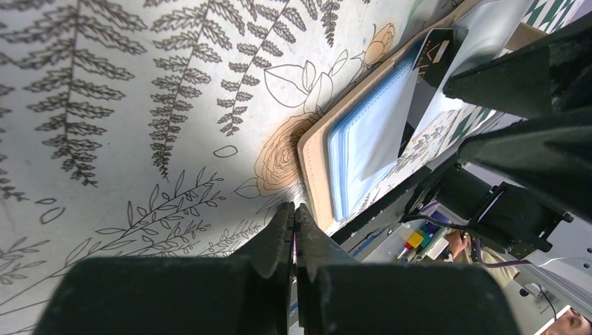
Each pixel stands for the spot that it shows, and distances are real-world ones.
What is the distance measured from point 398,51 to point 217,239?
111 mm

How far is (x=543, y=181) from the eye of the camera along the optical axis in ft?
0.48

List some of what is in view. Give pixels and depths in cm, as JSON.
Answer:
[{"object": "card holder", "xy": [370, 132], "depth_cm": 14.3}]

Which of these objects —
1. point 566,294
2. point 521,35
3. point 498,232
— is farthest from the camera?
point 566,294

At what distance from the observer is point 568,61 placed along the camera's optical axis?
0.547 feet

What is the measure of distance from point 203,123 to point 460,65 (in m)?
0.17

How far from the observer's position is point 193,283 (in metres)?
0.03

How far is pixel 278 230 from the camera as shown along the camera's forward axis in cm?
10.3

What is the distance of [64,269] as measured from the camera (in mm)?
78

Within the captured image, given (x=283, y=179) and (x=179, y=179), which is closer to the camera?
(x=179, y=179)

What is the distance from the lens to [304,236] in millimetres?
97

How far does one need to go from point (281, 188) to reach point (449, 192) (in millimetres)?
370

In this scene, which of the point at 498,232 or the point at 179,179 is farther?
the point at 498,232

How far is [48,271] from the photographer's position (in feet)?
0.25

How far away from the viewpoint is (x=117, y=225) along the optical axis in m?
0.08

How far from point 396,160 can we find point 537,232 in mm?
285

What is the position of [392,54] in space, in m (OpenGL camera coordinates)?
(0.043, 0.053, -0.135)

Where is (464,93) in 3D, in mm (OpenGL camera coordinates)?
(109, 50, -194)
